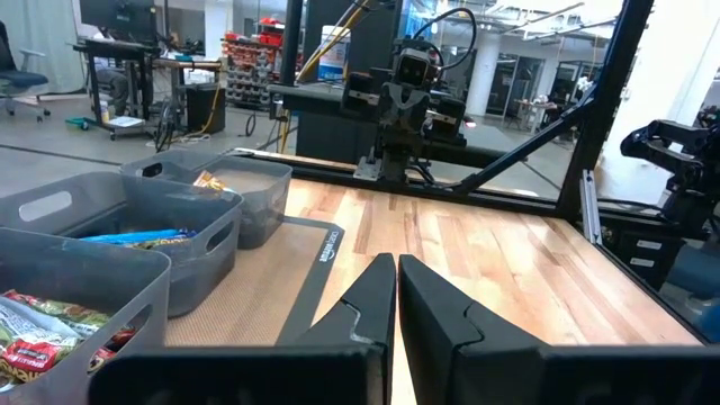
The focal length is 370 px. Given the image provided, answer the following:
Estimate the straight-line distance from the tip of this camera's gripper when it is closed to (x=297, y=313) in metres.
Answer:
0.284

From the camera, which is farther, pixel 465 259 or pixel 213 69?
pixel 213 69

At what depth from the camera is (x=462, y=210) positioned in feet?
2.177

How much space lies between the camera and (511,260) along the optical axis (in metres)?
0.529

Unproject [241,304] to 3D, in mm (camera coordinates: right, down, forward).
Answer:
(-124, 100, 369)

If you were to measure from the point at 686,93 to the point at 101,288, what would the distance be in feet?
14.590

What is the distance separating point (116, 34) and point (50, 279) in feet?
13.619

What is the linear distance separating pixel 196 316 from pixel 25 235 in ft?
0.490

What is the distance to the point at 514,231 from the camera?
611 millimetres

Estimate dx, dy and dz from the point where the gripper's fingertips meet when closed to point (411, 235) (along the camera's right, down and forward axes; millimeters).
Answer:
(63, 26, 447)

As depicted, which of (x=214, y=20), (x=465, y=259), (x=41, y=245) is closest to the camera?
(x=41, y=245)

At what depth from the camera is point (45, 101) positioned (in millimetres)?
3678

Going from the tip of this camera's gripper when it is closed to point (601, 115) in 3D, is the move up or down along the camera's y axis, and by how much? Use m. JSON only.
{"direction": "up", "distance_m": 0.183}

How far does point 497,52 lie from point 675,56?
5.010 ft

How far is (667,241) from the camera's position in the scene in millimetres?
742

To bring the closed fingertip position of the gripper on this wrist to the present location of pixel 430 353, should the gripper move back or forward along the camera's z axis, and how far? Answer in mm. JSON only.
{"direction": "back", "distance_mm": 38}

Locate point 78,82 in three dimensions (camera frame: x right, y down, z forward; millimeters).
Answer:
(-3097, -1341, 3917)

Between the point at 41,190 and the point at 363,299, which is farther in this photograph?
the point at 41,190

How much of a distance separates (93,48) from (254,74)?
1.455 meters

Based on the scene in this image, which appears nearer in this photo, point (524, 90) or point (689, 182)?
point (689, 182)

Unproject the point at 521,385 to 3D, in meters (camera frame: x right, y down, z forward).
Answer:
(0.017, 0.019, 0.039)

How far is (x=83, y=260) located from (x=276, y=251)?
0.211 meters

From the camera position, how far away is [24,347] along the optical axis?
0.239 metres

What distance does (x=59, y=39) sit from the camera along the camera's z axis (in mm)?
3773

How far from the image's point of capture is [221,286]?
39.0 cm

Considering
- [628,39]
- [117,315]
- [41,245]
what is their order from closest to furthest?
[117,315], [41,245], [628,39]

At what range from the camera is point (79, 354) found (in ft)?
0.669
